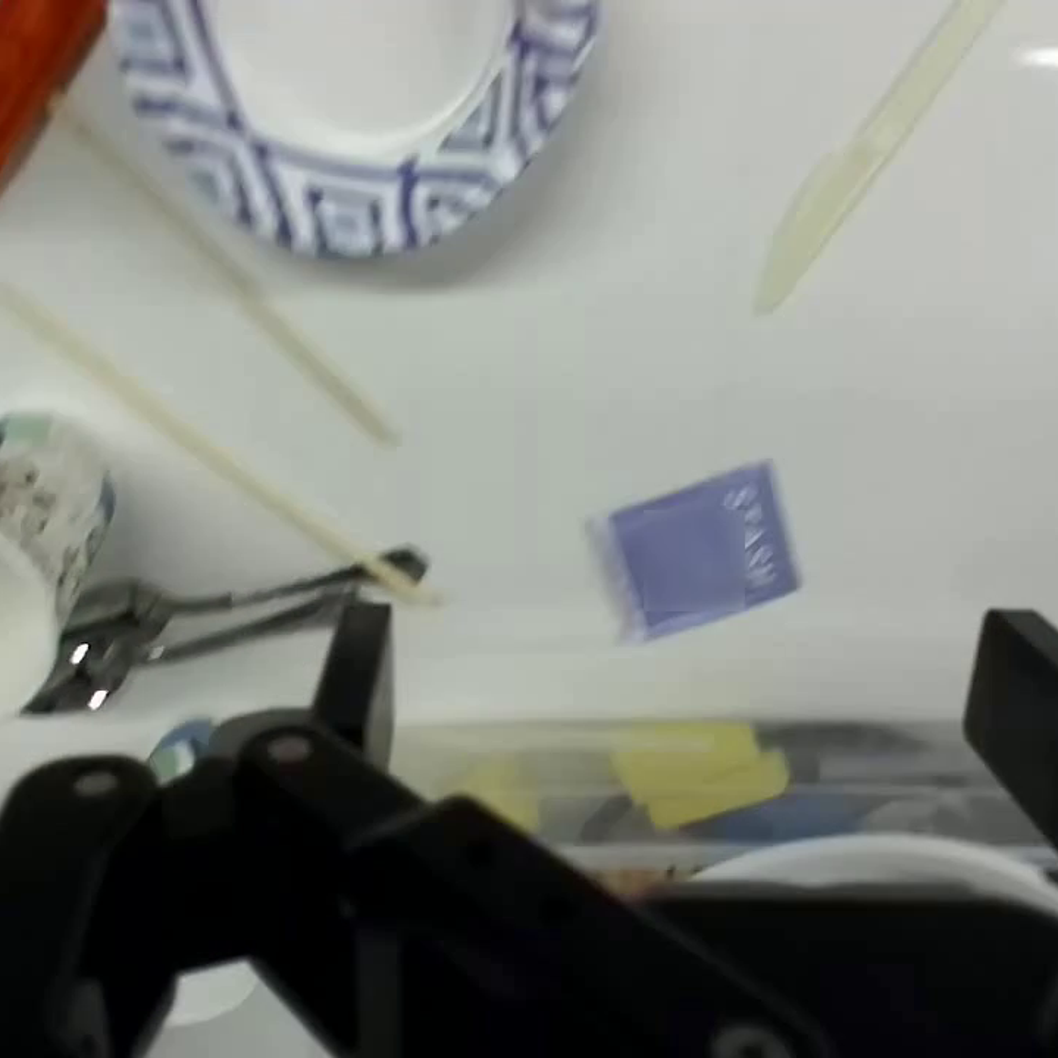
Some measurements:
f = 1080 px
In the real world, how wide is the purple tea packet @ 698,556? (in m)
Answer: Around 0.076 m across.
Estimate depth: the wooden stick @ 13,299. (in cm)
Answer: Estimated at 42.1 cm.
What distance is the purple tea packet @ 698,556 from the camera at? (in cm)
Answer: It's about 46.4 cm away.
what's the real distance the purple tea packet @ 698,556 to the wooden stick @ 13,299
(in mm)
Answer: About 298 mm, straight-line.
